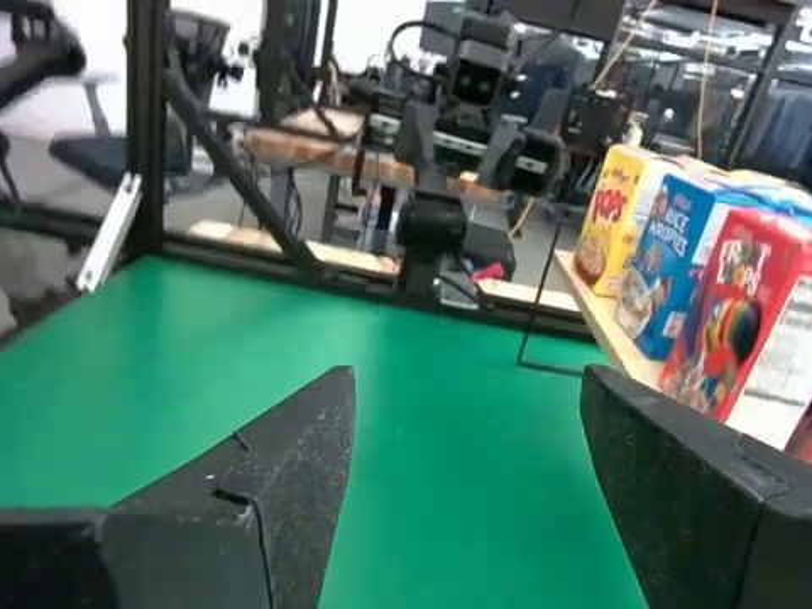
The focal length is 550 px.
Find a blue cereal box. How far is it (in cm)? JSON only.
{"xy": [694, 202], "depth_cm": 37.4}
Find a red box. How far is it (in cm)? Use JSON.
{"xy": [789, 281], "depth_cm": 25.4}
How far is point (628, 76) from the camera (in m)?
4.420
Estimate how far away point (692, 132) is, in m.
4.468
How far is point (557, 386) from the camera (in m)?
0.633
